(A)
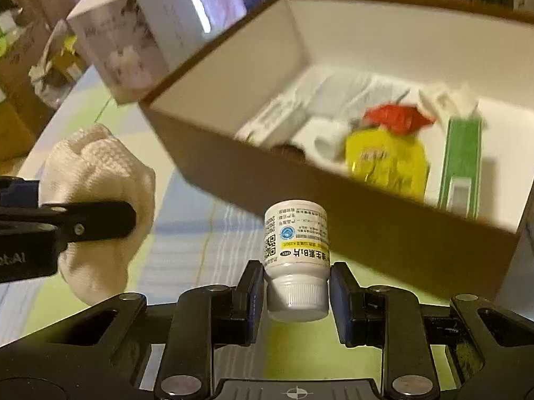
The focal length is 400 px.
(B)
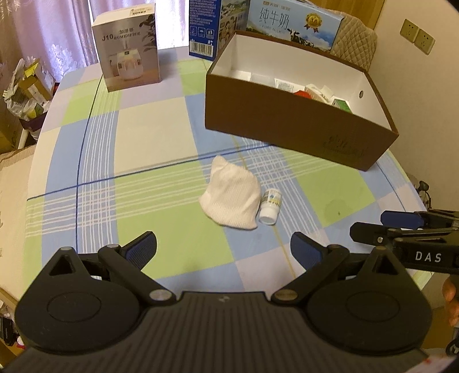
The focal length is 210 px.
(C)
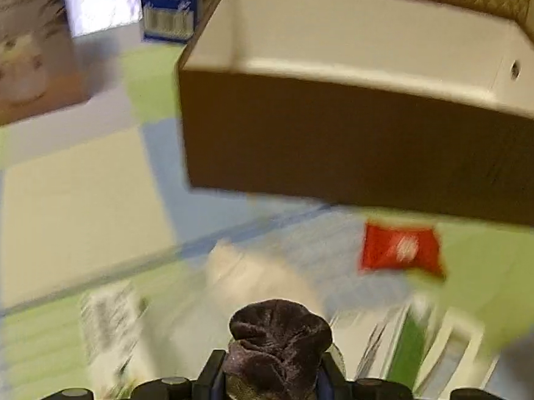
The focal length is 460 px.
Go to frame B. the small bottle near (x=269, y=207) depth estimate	11 inches.
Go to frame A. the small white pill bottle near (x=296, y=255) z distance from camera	5 inches.
